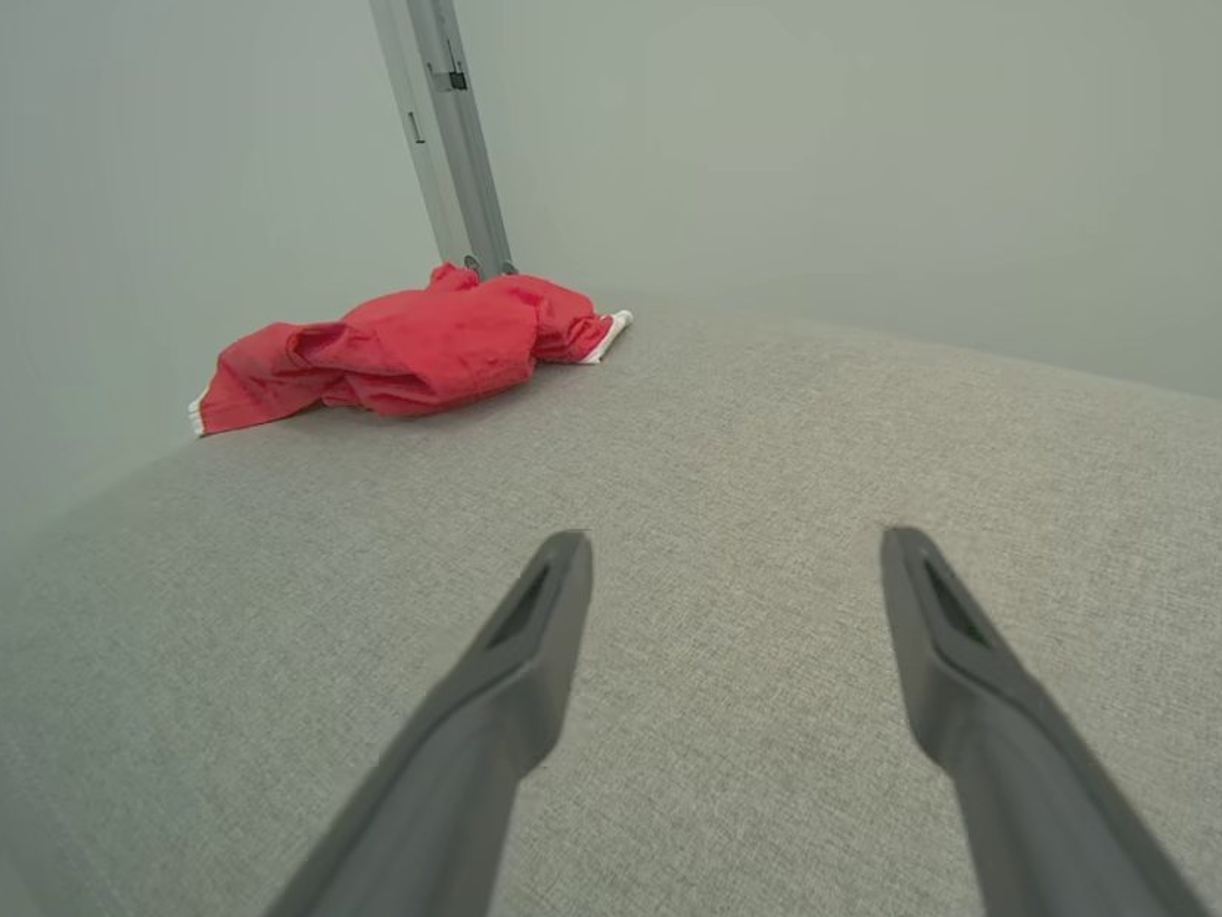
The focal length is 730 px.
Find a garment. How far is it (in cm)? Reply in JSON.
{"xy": [398, 356], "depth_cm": 39.3}
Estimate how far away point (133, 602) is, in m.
0.339
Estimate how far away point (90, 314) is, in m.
0.671
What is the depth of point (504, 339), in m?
0.421
